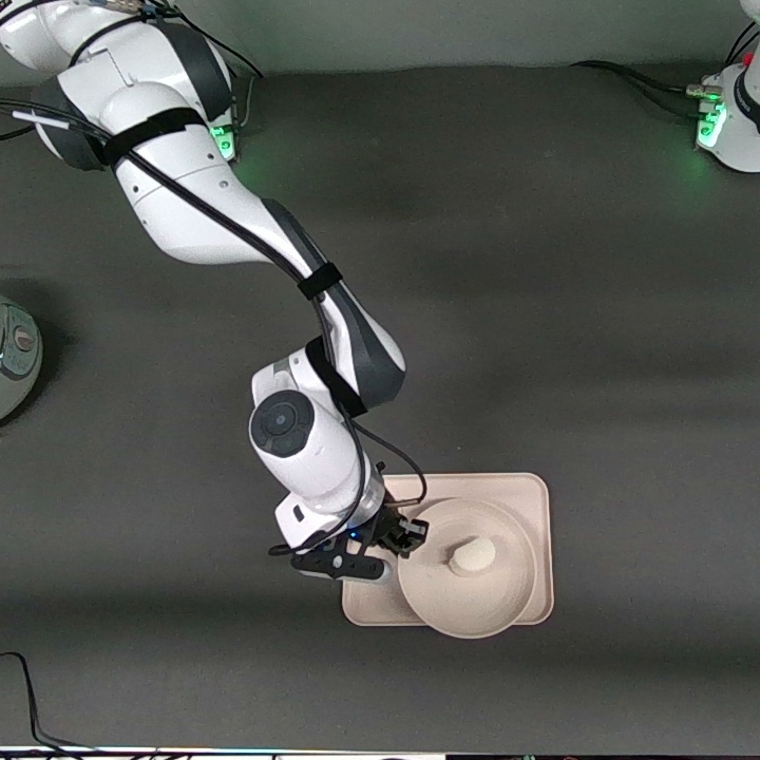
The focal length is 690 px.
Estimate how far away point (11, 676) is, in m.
0.987
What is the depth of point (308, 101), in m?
1.323
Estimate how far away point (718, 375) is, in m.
1.095
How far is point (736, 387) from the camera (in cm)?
108.6
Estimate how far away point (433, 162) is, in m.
1.252
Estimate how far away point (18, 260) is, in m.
1.229
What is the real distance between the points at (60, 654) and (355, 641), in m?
0.426
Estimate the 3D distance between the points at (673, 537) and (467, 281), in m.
0.526
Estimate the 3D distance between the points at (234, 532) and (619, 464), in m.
0.592
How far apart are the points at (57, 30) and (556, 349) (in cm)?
78.2
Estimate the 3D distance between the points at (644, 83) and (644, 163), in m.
0.168
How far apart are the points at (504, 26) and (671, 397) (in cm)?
73.7
